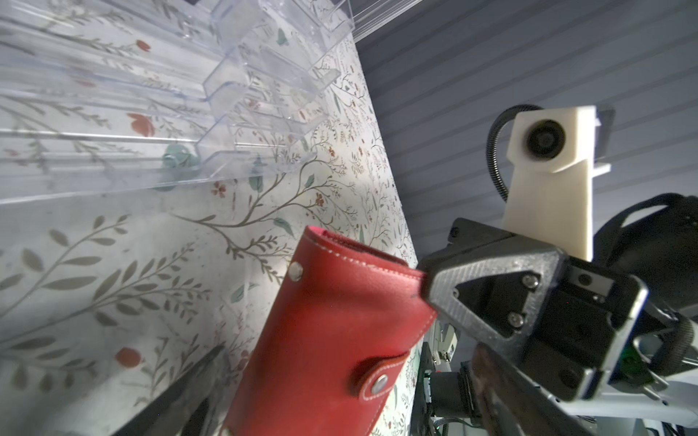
<question>If the end effector wanted to touch the red card holder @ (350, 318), how should it shift along each of its own axes?</question>
<answer>right: 0.0 cm, up: 1.1 cm, forward: 0.7 cm</answer>
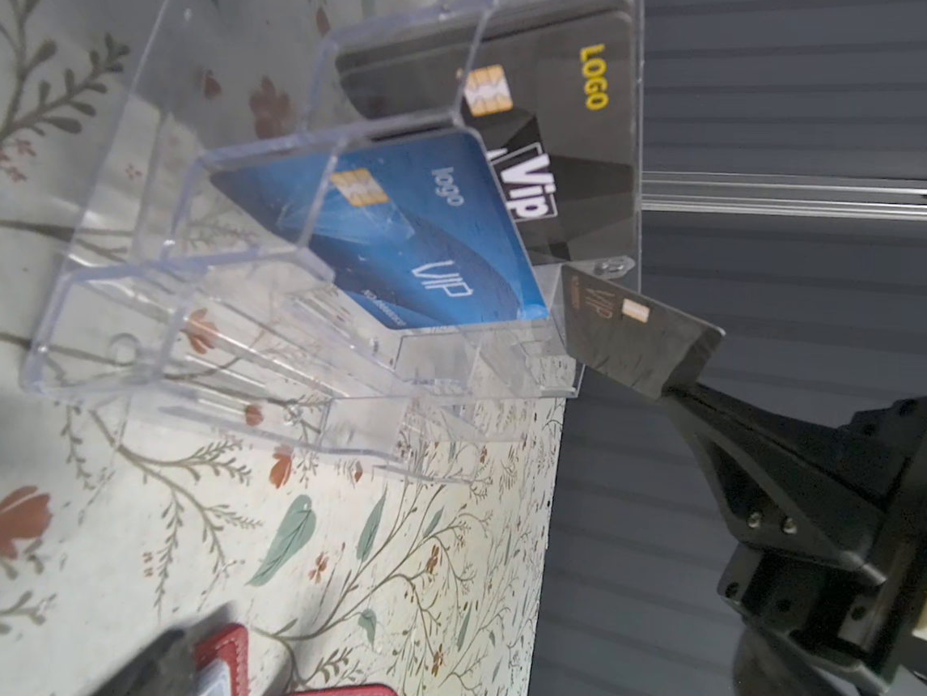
<question>If the end effector wanted to touch the blue card @ (415, 236), how should it shift along each of its own axes?</question>
<answer>left: 1.0 cm, up: 5.3 cm, forward: 5.7 cm</answer>
